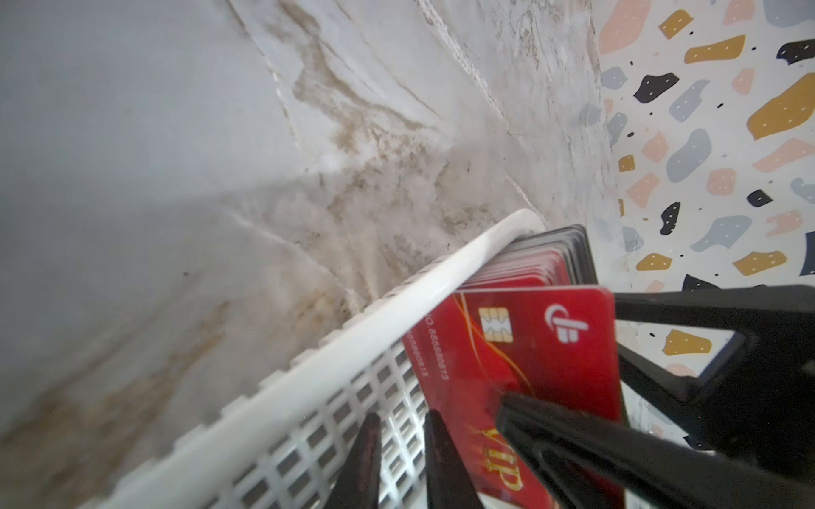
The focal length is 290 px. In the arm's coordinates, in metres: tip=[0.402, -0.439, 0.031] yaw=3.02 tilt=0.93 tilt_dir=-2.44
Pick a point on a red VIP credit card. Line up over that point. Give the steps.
Red VIP credit card: at (527, 340)
Where the gripper would land: (385, 418)
Error right in the picture: about 0.011 m
Error up in the picture: about 0.028 m
Picture right, in the arm's axes = (cos(yaw), sin(yaw)) = (cos(3.02), sin(3.02)) = (-0.993, 0.121)
Picture up, in the arm's axes = (-sin(yaw), cos(yaw)) = (-0.121, -0.993)
Move = error right * picture right + error up * picture up = 0.011 * (-0.993, 0.121) + 0.028 * (-0.121, -0.993) = (-0.014, -0.026) m
New position = tip + move = (0.402, -0.439) + (-0.014, -0.026) = (0.388, -0.465) m
Distance to move = sqrt((-0.014)^2 + (-0.026)^2) = 0.030 m
Lined up before the move (within 0.02 m)? 0.030 >= 0.02, so no
